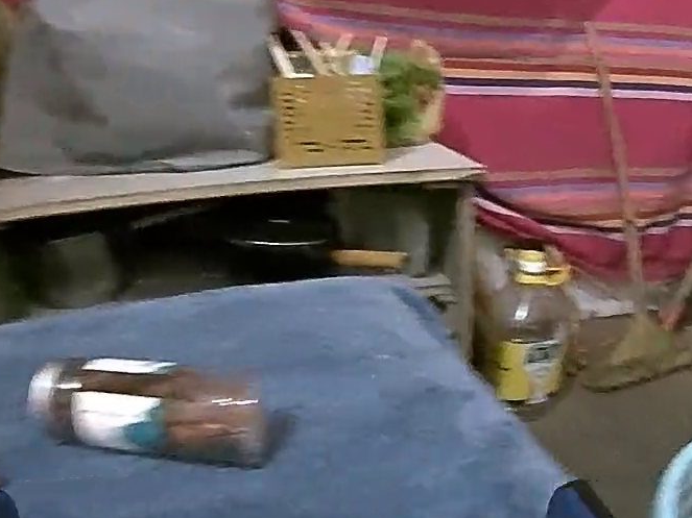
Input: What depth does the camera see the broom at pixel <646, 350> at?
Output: 133.4 cm.
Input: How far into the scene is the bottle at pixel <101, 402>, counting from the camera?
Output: 38.3 cm.
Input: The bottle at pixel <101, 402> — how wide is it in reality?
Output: 5.7 cm.
